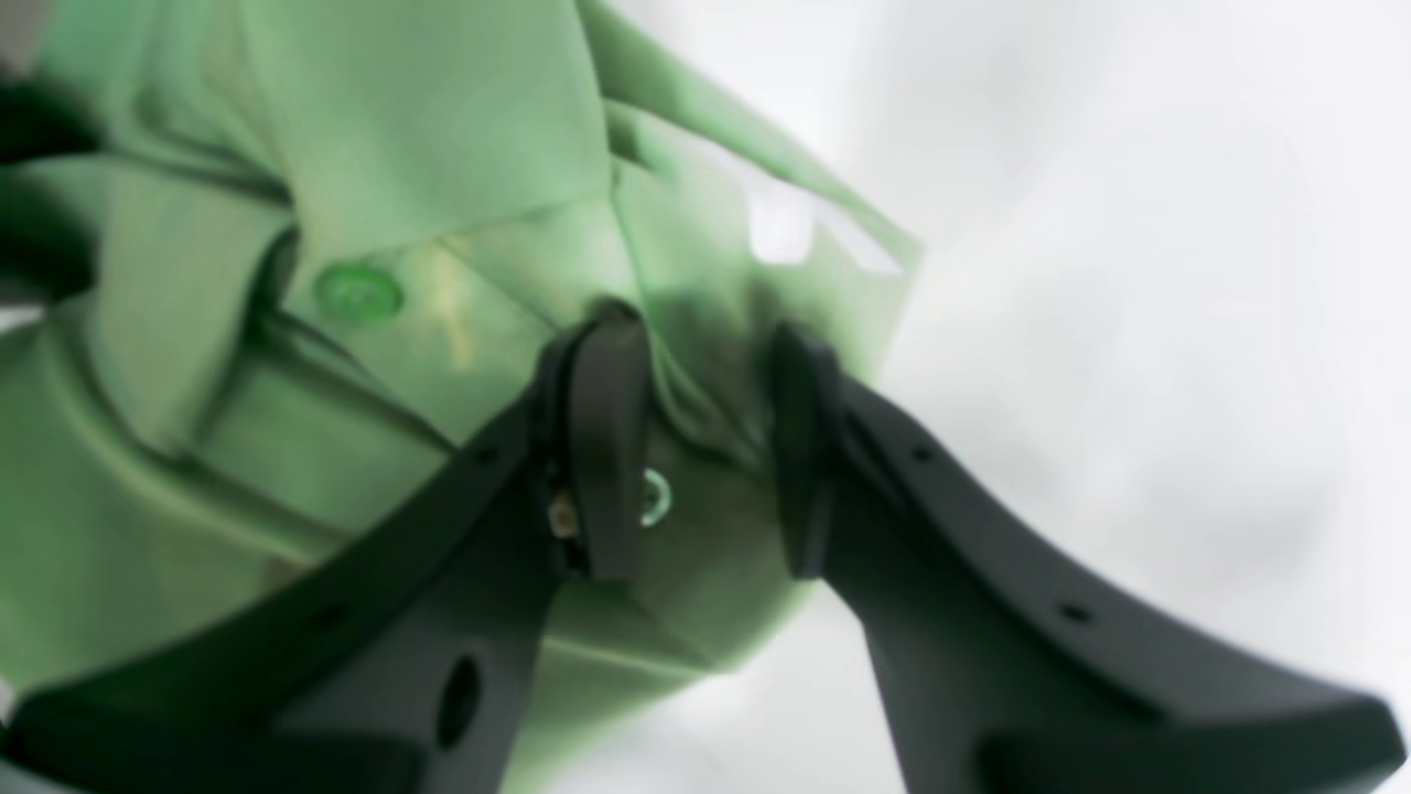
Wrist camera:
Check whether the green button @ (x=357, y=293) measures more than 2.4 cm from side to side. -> Nope
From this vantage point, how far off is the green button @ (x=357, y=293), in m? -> 0.12 m from the camera.
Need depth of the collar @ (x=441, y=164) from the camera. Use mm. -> Roughly 114 mm from the viewpoint.
